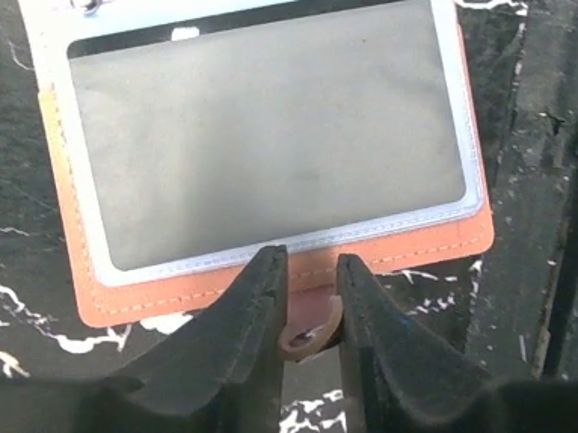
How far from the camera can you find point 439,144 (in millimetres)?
159

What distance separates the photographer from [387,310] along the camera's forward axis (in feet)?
0.343

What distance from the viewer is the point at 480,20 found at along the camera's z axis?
0.552ft

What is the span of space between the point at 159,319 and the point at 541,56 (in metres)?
0.133

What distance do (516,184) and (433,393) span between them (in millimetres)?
138

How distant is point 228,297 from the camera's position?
11.1cm

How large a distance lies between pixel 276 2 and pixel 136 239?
0.217 ft

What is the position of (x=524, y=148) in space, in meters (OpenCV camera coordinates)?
(0.071, -0.020, 0.192)

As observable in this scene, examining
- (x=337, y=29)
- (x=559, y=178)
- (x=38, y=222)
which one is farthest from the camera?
(x=559, y=178)

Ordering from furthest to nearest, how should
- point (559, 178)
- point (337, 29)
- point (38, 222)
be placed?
1. point (559, 178)
2. point (38, 222)
3. point (337, 29)

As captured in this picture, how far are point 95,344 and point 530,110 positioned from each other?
143 millimetres

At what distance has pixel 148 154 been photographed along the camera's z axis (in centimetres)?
15.7

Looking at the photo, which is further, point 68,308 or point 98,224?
point 68,308

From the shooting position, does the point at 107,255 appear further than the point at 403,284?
No

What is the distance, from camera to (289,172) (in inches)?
6.21

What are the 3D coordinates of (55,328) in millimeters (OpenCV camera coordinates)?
(-65, 31, 185)

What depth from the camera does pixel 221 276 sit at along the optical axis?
16.4 centimetres

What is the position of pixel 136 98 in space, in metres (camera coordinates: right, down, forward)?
(-0.035, -0.028, 0.154)

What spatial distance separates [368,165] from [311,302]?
0.120 ft

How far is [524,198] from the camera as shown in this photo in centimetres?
19.7

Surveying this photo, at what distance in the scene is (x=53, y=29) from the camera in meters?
0.151

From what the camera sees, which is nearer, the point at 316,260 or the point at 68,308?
the point at 316,260

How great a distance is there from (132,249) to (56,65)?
0.047 m
